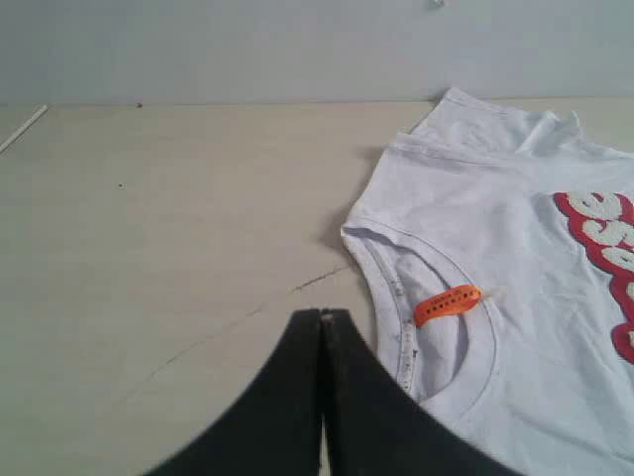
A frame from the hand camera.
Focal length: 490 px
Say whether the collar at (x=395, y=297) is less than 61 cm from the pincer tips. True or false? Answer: true
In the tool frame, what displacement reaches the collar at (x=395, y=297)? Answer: right 5.9 cm / down 11.4 cm / forward 22.1 cm
